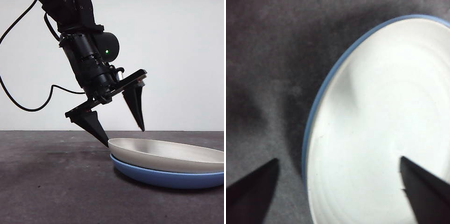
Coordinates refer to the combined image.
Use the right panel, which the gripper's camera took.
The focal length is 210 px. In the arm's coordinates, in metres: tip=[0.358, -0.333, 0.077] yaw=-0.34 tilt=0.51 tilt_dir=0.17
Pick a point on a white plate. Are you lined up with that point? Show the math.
White plate: at (406, 107)
Where the gripper would land: (318, 146)
Error right in the picture ≈ 0.087 m
Error up in the picture ≈ 0.025 m
Picture right, in the arm's axes = (cos(yaw), sin(yaw)) = (cos(-0.34), sin(-0.34)) = (0.943, -0.333)
Picture up, in the arm's axes = (-sin(yaw), cos(yaw)) = (0.333, 0.943)
Move = error right × picture right + error up × picture up = 0.087 × (0.943, -0.333) + 0.025 × (0.333, 0.943) = (0.090, -0.005) m
New position = tip + move = (0.358, -0.333) + (0.090, -0.005) = (0.448, -0.338) m
Length of the move = √(0.090² + (-0.005)²) = 0.090 m
Lined up (within 0.02 m)? 0.090 ≥ 0.02, so no
